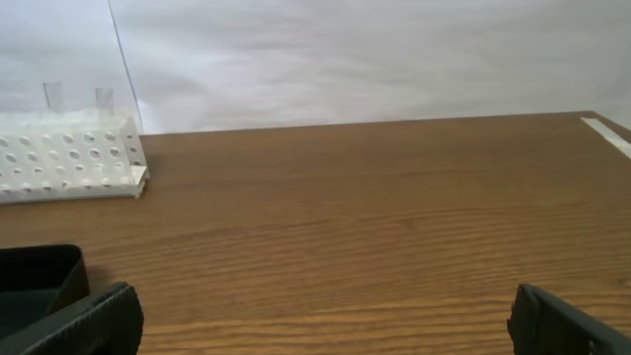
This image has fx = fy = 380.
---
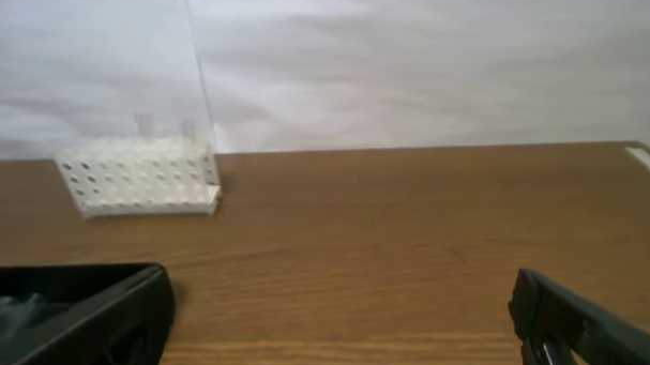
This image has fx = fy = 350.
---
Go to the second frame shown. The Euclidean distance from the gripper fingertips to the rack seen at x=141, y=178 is 43.5 cm.
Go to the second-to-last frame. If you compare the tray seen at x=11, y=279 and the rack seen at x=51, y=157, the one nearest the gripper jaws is the tray.
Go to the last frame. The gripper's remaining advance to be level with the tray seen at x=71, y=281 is 14.0 cm.
